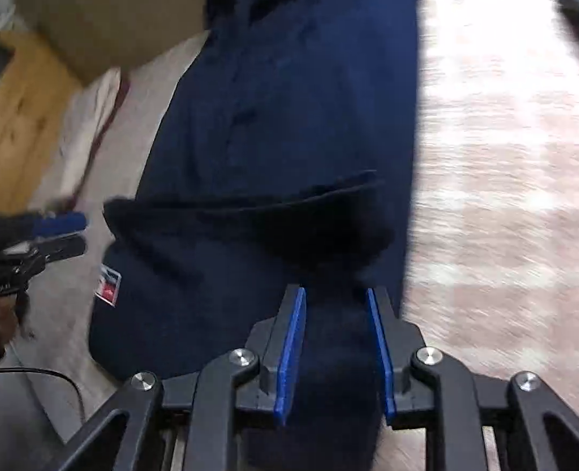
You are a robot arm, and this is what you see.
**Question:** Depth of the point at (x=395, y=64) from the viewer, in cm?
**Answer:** By my estimate, the point at (x=395, y=64) is 18.2 centimeters from the camera.

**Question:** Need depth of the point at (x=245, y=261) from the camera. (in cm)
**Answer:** The scene depth at the point at (x=245, y=261) is 18.7 centimeters.

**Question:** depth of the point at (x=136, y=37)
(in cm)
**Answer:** The point at (x=136, y=37) lies at roughly 48.7 centimeters from the camera.

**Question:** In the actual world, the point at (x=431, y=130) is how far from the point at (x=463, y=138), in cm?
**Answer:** Measured point to point, the point at (x=431, y=130) and the point at (x=463, y=138) are 2.0 centimeters apart.

